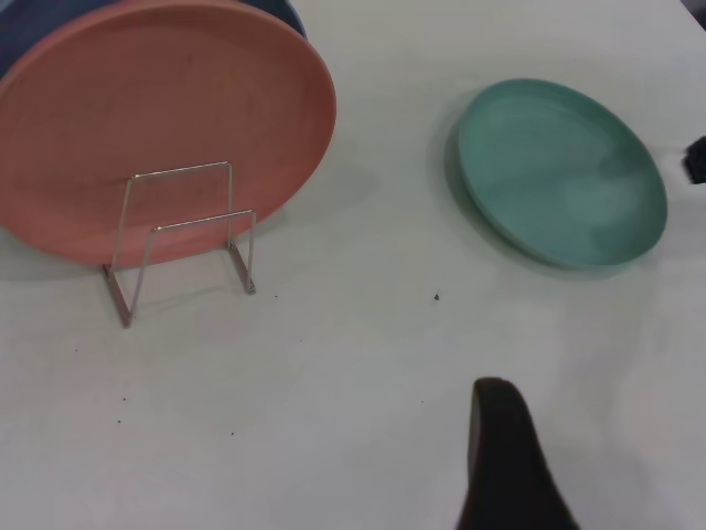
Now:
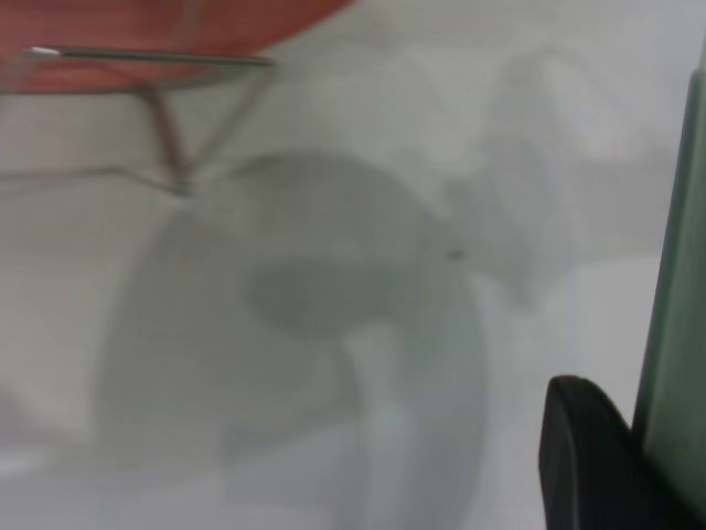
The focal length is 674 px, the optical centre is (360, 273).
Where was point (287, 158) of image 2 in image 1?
[310, 265]
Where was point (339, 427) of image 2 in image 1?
[364, 412]
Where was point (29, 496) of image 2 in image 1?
[190, 454]
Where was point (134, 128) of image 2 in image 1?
[221, 267]
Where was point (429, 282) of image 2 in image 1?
[416, 320]
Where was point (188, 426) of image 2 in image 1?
[269, 416]
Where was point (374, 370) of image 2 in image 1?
[384, 377]
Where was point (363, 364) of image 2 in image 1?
[375, 374]
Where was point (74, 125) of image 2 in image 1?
[192, 272]
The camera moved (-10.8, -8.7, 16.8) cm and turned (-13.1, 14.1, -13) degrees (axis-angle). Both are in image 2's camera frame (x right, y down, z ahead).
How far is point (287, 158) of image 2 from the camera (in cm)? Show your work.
Match in image 1: (310, 265)
Lens distortion: small
Corrected for the turn = (310, 265) rotated by (13.1, -14.1, 13) degrees = (155, 72)
Shift in x = 155 − 287 = -132 px
Pixels from centre = 155 − 360 = -205 px
Depth = (focal length × move right − pixels from centre × move ahead) ÷ shift = (674 × (-10.8) − (-205) × 16.8) ÷ (-132) = (-7279.2 − (-3444)) ÷ (-132) = -3835.2 ÷ (-132) = 29.1 cm
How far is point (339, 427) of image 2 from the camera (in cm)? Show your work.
Match in image 1: (364, 412)
Lens distortion: small
Corrected for the turn = (364, 412) rotated by (13.1, -14.1, 13) degrees = (183, 237)
Shift in y = 237 − 427 = -190 px
Pixels from centre = 237 − 273 = -36 px
Depth = (focal length × move down − pixels from centre × move ahead) ÷ shift = (674 × (-8.7) − (-36) × 16.8) ÷ (-190) = (-5863.8 − (-604.8)) ÷ (-190) = -5259 ÷ (-190) = 27.7 cm
